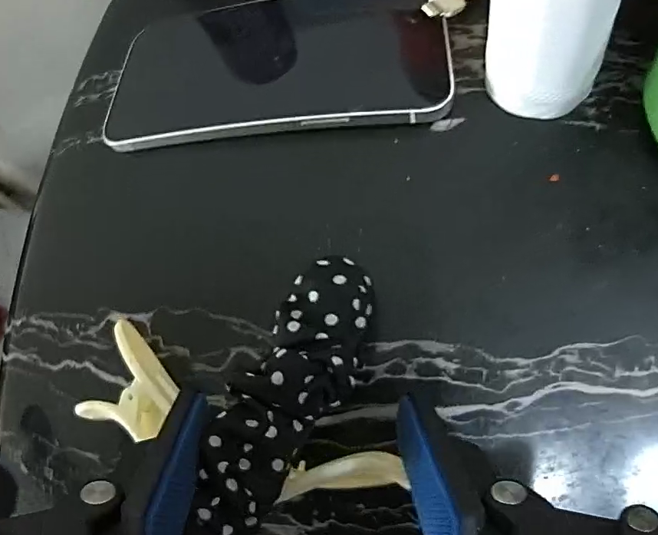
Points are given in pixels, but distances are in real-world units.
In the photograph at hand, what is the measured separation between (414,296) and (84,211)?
0.140 meters

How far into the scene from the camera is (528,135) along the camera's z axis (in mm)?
149

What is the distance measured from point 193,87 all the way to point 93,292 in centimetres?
9.3

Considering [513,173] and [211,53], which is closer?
[513,173]

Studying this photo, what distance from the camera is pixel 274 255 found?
0.514 ft

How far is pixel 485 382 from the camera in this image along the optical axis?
0.131m

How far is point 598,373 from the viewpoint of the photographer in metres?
0.124

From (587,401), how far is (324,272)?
0.088m

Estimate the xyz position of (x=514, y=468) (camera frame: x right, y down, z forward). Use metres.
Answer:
(0.055, 0.058, 0.122)

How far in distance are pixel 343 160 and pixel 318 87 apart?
3.1 centimetres

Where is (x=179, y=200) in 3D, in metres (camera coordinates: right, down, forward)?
(-0.057, -0.025, 0.172)

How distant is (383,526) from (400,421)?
0.041 meters

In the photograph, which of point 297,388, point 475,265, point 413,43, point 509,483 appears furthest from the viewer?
point 413,43

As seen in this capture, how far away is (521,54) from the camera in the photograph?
126 mm

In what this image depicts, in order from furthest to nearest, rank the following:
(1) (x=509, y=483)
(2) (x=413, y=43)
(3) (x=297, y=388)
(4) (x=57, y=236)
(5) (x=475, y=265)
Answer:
(4) (x=57, y=236) > (2) (x=413, y=43) > (5) (x=475, y=265) > (3) (x=297, y=388) > (1) (x=509, y=483)

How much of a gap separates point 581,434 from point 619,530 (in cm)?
6.0

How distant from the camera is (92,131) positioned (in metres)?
0.196

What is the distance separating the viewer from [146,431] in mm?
129

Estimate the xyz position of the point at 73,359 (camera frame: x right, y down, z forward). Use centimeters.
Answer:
(-10.0, 3.6, 16.3)

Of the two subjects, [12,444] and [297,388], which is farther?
[12,444]

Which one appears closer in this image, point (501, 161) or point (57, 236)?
point (501, 161)

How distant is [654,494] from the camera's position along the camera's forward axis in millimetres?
108

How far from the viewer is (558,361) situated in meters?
0.128
